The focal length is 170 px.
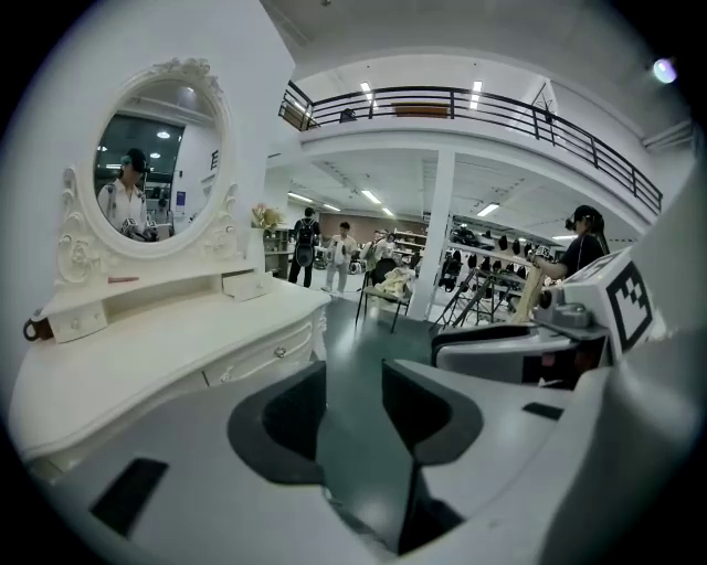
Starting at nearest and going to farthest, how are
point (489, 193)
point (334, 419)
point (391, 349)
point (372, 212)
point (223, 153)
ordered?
point (223, 153) < point (334, 419) < point (391, 349) < point (489, 193) < point (372, 212)

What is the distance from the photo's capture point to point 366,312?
2344 millimetres

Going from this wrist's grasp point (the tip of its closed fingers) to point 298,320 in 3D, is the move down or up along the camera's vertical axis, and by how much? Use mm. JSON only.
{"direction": "down", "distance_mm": 63}

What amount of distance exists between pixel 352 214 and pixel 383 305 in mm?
3141

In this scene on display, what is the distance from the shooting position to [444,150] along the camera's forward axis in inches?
65.18

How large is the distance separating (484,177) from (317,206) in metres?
4.041

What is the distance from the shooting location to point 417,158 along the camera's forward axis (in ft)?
7.560

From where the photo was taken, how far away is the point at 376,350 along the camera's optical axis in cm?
152.5

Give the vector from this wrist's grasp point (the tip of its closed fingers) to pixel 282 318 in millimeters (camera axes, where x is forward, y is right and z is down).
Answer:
(325, -204, 48)

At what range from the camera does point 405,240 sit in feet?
13.816

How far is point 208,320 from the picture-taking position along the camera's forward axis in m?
0.344

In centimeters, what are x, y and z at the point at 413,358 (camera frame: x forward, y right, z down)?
(143.6, 56.9, 72.0)

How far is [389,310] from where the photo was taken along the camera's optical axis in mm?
2465

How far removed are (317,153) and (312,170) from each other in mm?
985

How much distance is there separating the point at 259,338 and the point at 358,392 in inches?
37.09

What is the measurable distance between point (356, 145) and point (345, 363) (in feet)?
9.322

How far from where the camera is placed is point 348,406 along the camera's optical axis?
894mm

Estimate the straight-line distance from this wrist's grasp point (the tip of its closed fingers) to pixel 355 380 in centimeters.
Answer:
121.9

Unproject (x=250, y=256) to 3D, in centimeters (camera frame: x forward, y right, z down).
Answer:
(68.5, -47.0, -11.6)

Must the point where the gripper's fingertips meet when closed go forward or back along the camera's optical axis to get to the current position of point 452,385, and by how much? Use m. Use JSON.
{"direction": "back", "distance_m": 0.053}

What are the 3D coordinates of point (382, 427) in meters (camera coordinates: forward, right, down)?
(0.758, 0.167, 0.828)

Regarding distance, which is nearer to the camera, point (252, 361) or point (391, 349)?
point (252, 361)

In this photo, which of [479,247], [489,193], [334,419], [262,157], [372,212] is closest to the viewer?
[262,157]

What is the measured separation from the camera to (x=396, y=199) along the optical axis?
155.84 inches

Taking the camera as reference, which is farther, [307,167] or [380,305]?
[307,167]

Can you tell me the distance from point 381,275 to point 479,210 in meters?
3.485

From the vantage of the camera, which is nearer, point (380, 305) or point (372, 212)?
point (380, 305)
